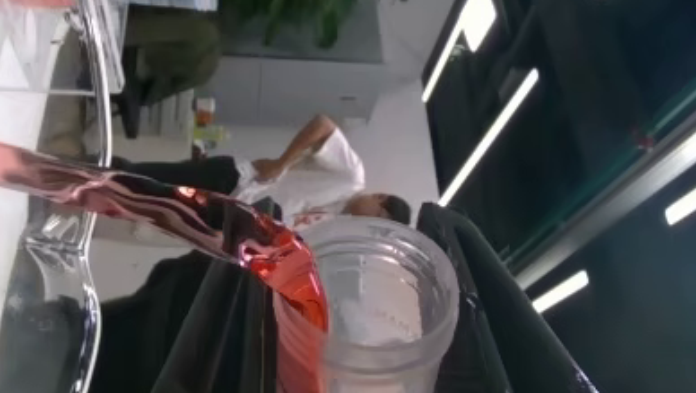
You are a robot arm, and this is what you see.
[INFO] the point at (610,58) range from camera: 4.18 m
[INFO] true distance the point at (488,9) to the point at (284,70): 2.97 m
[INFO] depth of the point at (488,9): 5.58 m
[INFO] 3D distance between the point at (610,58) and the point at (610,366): 2.15 m
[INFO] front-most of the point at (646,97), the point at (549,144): the point at (646,97)
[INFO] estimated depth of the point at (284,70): 3.30 m
